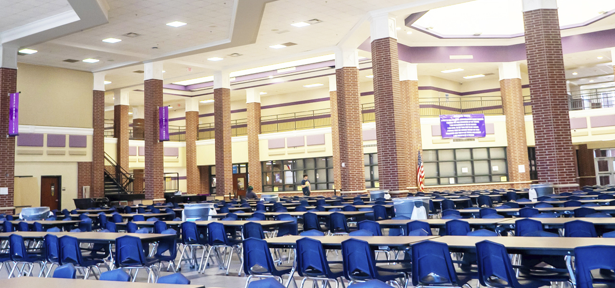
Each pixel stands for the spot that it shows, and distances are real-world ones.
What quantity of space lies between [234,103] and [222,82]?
927 cm

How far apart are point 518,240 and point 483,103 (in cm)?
2224

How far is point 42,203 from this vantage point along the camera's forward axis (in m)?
19.3

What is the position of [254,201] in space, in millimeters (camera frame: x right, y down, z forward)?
(-1580, 1714, 15916)

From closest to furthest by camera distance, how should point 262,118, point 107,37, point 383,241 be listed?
point 383,241 < point 107,37 < point 262,118

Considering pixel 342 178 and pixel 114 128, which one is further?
pixel 114 128

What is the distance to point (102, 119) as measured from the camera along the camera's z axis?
68.8 feet

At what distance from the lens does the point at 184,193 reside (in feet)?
82.7

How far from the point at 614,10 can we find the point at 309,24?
33.6ft

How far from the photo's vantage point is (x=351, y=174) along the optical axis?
58.4ft

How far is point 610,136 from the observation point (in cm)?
2129

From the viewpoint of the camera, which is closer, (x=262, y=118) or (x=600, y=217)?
(x=600, y=217)

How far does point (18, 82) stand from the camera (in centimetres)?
1875

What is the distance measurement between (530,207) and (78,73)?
17.3 metres

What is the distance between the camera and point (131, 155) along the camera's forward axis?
86.0ft

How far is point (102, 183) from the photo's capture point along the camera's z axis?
2064 cm

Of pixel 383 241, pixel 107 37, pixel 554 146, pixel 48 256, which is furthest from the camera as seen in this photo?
pixel 107 37

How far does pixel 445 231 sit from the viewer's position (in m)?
6.81

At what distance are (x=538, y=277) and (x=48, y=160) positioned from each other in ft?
61.6

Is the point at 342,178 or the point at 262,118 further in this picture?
the point at 262,118

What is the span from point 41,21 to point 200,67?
24.8 feet

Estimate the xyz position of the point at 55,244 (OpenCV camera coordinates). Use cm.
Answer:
(-335, 133, 718)

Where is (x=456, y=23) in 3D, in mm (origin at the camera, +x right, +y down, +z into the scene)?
(5517, -4478, 19846)
